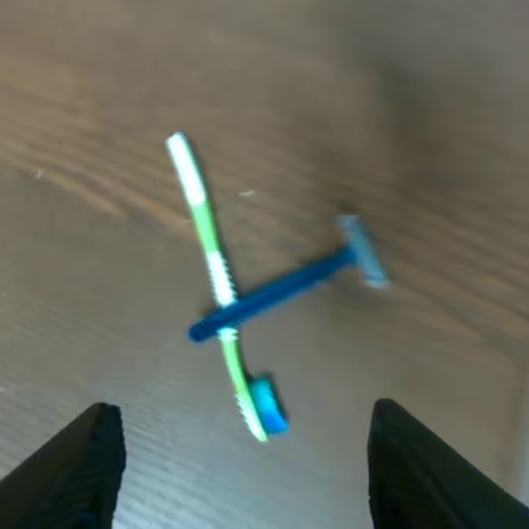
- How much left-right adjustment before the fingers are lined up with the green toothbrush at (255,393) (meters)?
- 0.013m right
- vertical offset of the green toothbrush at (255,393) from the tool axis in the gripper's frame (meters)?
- 0.129m down
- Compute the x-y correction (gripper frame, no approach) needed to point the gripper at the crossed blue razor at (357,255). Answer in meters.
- 0.074m right, then 0.065m down
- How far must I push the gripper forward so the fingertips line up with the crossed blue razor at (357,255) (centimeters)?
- around 19.9cm
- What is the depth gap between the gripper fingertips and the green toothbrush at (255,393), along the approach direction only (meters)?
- around 0.153m
